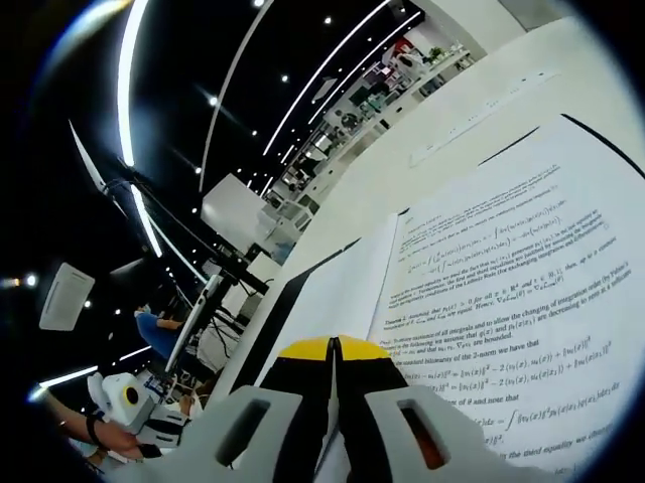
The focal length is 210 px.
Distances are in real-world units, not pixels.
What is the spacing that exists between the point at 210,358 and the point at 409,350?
1958mm

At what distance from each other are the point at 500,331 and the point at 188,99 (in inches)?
142.23

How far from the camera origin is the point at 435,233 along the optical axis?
0.145 m

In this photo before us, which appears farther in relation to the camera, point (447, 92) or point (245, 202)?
point (245, 202)

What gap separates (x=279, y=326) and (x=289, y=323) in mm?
35

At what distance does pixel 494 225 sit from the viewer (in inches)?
3.95

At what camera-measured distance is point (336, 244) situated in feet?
1.180

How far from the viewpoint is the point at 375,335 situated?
13.2 centimetres

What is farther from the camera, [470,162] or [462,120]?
[462,120]

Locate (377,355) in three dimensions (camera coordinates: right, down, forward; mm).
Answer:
(21, 50, 87)

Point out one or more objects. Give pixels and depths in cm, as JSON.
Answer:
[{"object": "printed page", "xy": [503, 302], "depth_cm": 7.1}]

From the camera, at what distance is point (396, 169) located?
35.8cm

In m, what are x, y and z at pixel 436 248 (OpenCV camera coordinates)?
(0.074, 0.001, 0.135)

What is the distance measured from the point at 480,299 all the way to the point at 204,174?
16.242 ft

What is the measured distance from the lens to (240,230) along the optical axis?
13.667ft

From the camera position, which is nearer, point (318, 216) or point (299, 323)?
point (299, 323)

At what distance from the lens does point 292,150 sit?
17.386 feet

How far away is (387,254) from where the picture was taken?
0.190 metres
